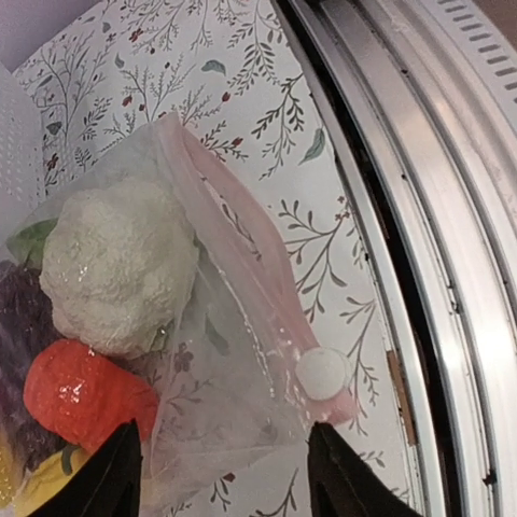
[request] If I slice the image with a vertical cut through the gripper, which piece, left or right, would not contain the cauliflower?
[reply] Right.
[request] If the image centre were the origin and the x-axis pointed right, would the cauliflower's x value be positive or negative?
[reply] Negative.
